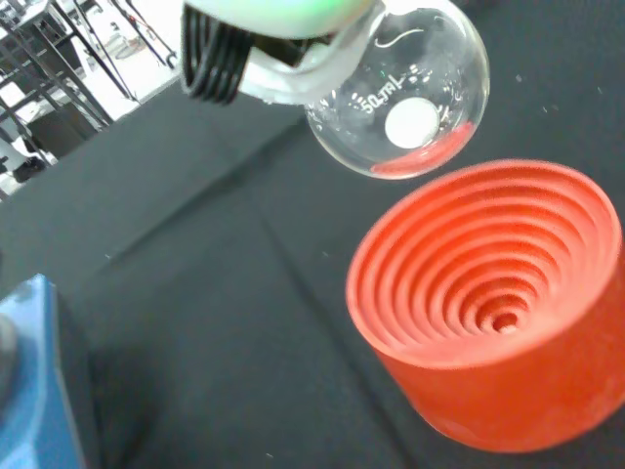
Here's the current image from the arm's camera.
Tell me how far it is between the spot at (435, 444) and the red ribbed stand located at (492, 303). Answer in m.

0.058

